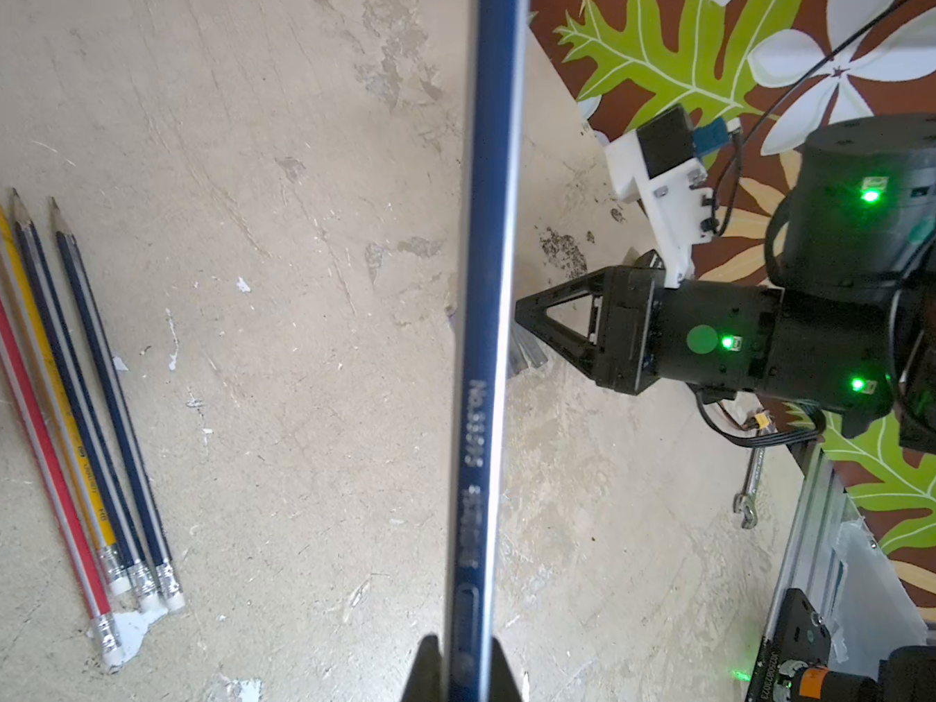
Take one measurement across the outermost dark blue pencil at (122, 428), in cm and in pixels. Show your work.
Actual span ≈ 18.8 cm
Endpoints: (56, 202), (176, 609)
Apparent span = √((176 − 56)² + (609 − 202)²) = 424 px
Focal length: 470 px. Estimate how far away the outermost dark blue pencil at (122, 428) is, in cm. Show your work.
Depth = focal length × actual span ÷ apparent span = 470 × 18.8 ÷ 424 = 20.8 cm
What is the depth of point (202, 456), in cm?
22.9
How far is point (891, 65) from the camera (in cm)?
38.7
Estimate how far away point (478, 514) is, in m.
0.064
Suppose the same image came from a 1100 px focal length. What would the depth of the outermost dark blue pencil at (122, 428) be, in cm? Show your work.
Depth = focal length × actual span ÷ apparent span = 1100 × 18.8 ÷ 424 = 48.8 cm
